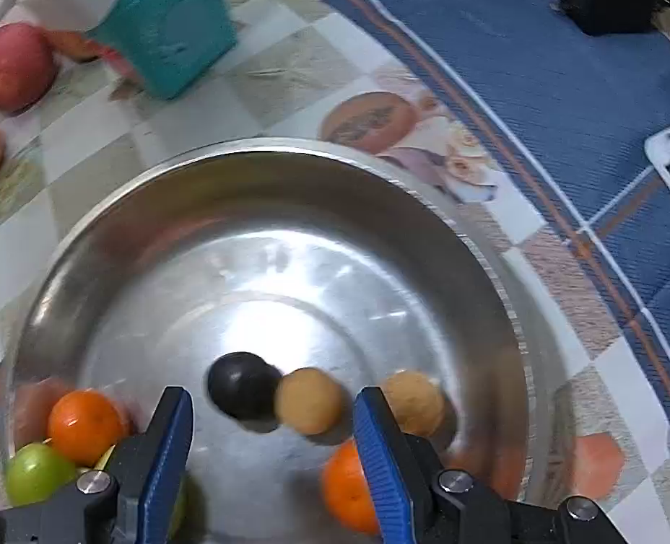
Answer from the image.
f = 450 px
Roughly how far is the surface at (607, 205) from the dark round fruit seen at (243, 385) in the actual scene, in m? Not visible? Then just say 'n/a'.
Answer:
0.190 metres.
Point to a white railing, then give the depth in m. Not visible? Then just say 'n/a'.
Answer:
n/a
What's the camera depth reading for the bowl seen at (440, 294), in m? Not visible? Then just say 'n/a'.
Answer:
0.176 metres.
